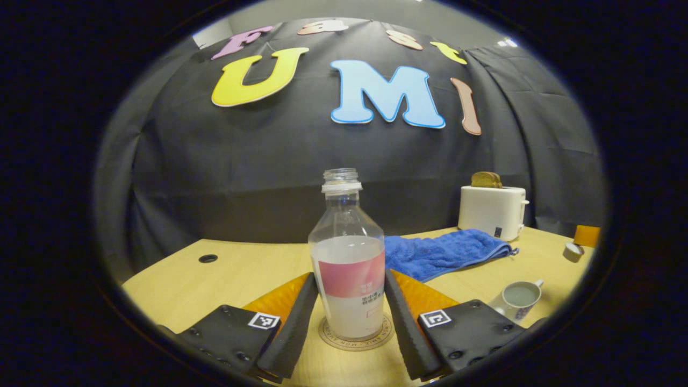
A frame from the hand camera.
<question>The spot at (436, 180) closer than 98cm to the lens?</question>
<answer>yes</answer>
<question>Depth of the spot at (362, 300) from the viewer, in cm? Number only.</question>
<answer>10.8</answer>
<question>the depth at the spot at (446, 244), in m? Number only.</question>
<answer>0.340</answer>
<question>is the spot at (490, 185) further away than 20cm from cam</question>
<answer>yes</answer>
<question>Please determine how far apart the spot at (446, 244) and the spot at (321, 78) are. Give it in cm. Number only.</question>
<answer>64.0</answer>
